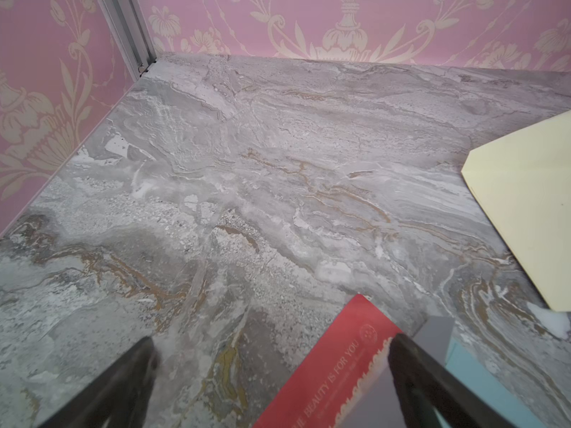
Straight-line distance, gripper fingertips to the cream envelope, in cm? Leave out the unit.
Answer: 27.2
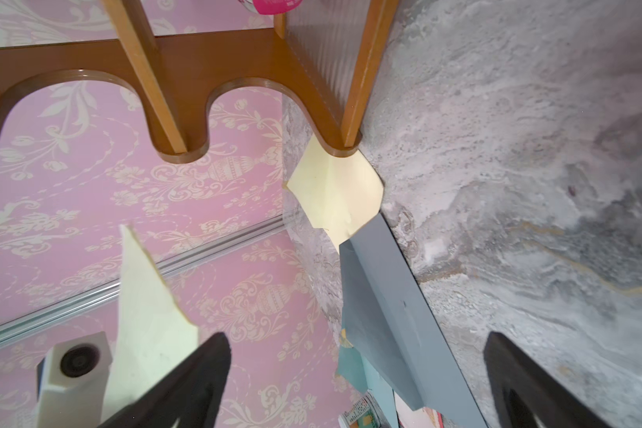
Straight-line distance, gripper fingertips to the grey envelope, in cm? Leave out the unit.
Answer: 29.4
